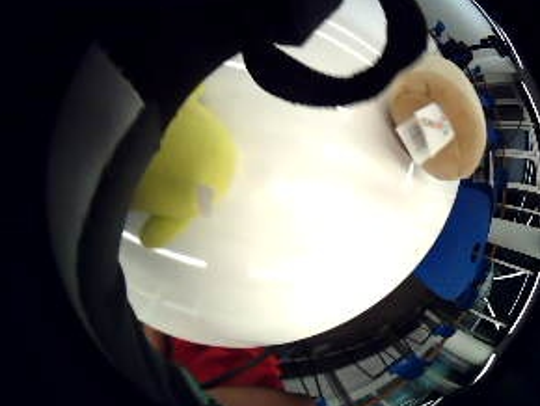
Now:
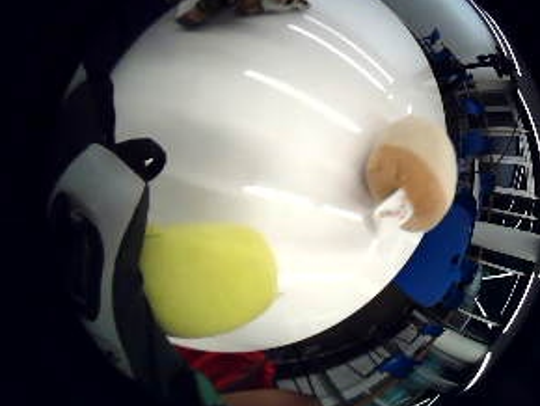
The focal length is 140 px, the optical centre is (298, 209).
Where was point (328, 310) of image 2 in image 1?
[356, 291]
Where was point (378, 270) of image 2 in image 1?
[413, 242]
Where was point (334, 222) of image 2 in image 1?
[364, 152]
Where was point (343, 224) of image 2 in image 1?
[375, 159]
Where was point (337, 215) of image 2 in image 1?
[368, 143]
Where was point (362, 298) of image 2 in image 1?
[394, 280]
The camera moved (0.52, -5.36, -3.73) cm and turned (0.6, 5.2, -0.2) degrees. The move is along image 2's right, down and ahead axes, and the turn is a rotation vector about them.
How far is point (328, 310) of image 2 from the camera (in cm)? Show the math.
Match in image 1: (356, 291)
Lens distortion: too large to triangulate
Depth ≈ 16.2 cm
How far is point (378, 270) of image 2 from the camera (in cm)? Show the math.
Match in image 1: (413, 242)
Lens distortion: too large to triangulate
Depth ≈ 19.4 cm
